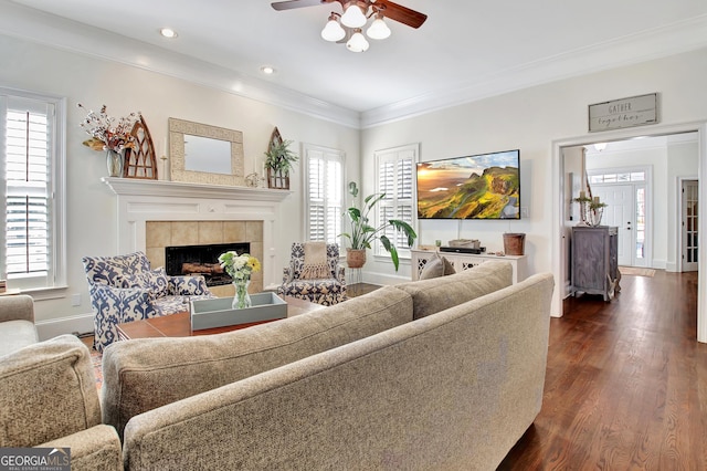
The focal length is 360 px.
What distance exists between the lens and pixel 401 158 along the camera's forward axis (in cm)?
580

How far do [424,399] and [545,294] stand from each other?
3.56 ft

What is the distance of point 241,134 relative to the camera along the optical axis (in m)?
4.72

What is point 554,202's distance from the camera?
14.0ft

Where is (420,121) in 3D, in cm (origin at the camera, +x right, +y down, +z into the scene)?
(102, -174, 555)

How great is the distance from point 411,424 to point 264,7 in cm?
341

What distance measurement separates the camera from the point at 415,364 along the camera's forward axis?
105 cm

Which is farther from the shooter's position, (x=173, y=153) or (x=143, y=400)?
(x=173, y=153)

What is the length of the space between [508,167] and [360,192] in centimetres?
258

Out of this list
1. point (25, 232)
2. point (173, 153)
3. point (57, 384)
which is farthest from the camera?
point (173, 153)

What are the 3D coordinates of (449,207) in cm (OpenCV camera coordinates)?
(134, -40, 511)

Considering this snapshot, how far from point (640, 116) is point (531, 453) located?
11.6ft

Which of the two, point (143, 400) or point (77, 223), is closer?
point (143, 400)

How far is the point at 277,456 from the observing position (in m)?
0.73

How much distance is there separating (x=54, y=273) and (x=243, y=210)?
2.01 metres

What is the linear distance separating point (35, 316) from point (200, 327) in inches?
92.7

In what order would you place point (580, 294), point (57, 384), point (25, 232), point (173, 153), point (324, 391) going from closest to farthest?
point (57, 384), point (324, 391), point (25, 232), point (173, 153), point (580, 294)

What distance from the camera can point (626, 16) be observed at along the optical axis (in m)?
3.28

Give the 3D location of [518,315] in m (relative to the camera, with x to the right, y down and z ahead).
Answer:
(0.72, 0.35, 1.59)

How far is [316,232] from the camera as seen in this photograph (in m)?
5.65

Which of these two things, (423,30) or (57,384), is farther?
(423,30)

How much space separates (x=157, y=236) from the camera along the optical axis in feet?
13.1

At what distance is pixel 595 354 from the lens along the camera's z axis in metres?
3.09
